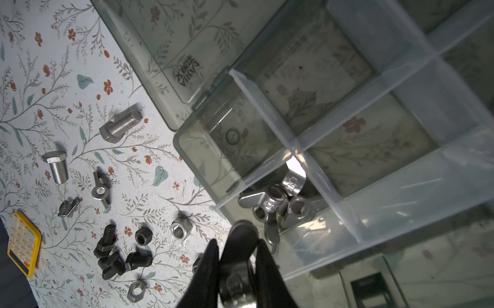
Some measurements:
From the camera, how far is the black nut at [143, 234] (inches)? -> 9.6
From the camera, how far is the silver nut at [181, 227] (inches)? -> 8.4
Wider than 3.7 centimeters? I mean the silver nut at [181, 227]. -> No
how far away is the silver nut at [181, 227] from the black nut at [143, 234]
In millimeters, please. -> 73
